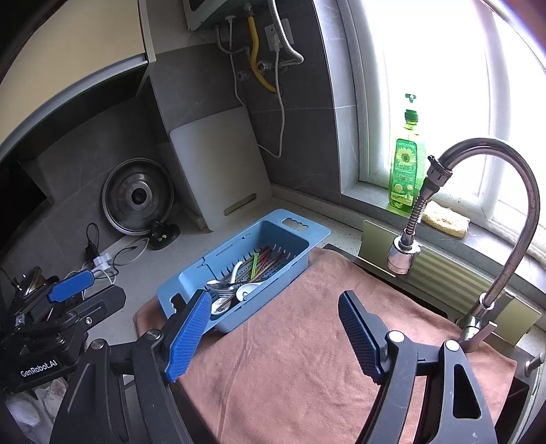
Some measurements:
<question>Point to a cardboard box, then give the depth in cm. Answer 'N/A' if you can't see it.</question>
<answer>N/A</answer>
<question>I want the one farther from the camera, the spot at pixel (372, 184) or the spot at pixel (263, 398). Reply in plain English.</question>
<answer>The farther one is the spot at pixel (372, 184).</answer>
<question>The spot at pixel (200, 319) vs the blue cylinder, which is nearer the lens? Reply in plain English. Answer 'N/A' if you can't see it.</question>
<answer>N/A</answer>
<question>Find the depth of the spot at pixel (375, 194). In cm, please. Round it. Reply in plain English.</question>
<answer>Around 53 centimeters.</answer>
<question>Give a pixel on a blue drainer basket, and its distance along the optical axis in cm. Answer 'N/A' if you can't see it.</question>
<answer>(289, 225), 51 centimeters</answer>
